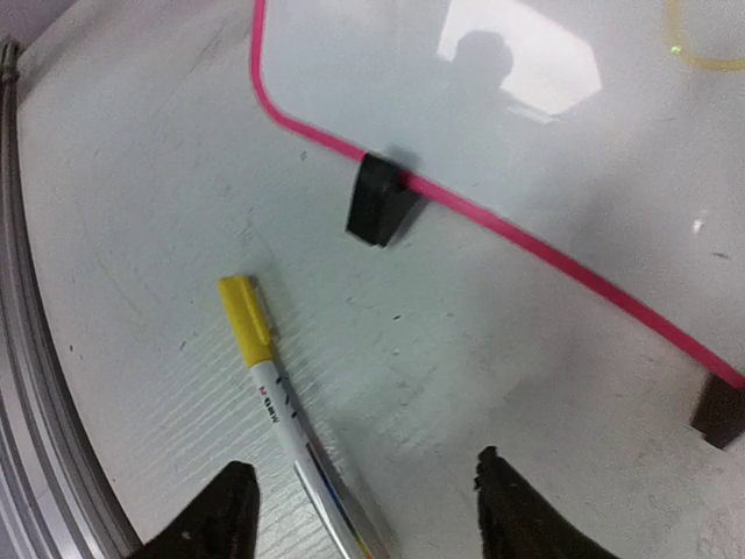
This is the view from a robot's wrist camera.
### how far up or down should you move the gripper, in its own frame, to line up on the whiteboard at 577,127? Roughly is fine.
Up: 0.08 metres

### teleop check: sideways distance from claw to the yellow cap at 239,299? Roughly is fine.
Left: 0.05 metres

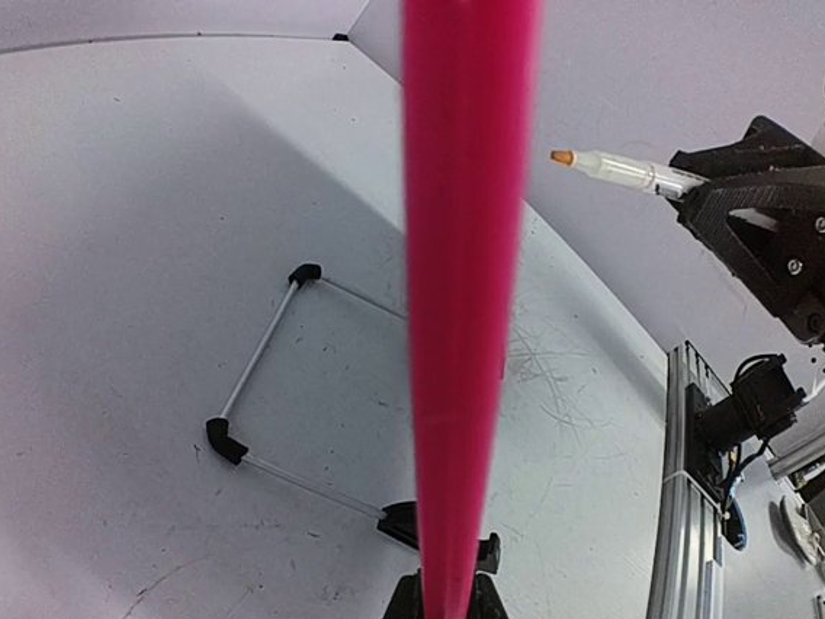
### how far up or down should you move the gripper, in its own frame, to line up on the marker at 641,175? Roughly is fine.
Up: 0.07 metres

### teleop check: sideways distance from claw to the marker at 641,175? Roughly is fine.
Right: 0.06 metres

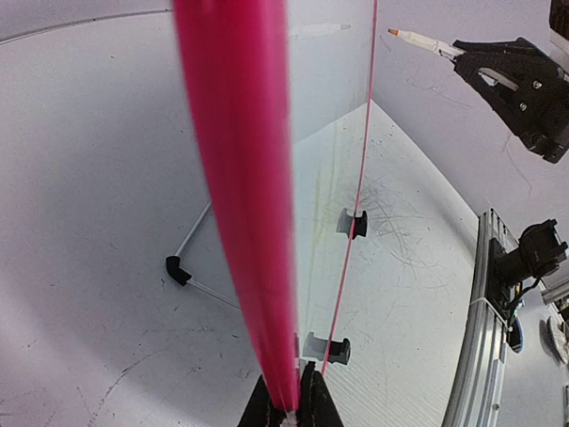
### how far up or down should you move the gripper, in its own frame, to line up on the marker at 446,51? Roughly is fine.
Up: 0.11 metres

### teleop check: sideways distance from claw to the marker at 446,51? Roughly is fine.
Right: 0.11 metres

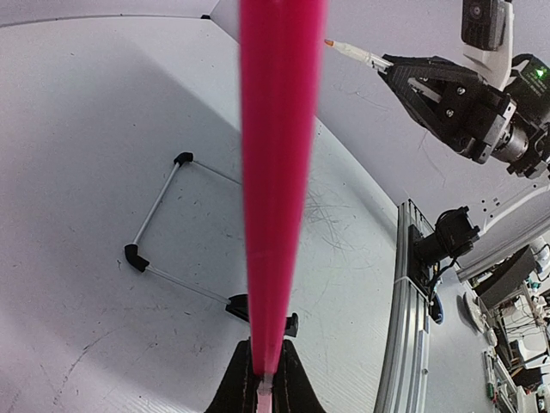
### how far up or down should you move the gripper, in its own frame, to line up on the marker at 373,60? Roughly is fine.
Up: 0.10 metres

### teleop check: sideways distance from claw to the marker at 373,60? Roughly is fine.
Right: 0.08 metres

